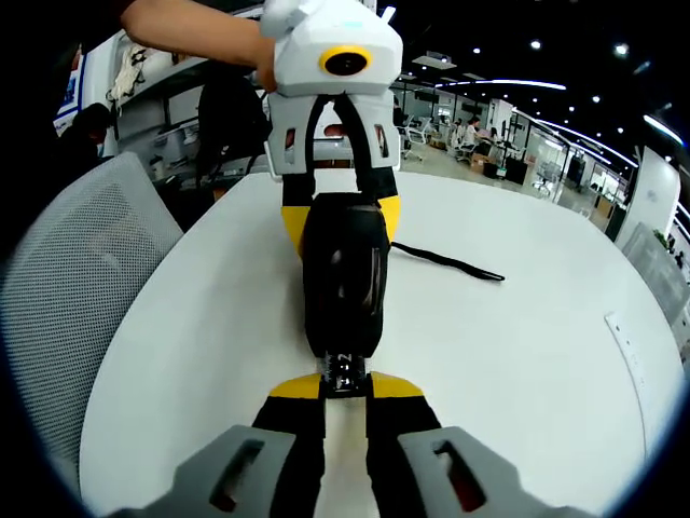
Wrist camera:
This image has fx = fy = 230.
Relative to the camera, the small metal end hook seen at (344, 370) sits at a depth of 5 in.
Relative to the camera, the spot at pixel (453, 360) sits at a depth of 6 in.
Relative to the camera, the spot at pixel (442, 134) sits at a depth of 182 in.
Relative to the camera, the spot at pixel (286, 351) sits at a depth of 6 in.
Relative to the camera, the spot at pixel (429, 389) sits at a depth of 5 in.
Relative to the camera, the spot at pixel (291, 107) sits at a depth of 5 in.
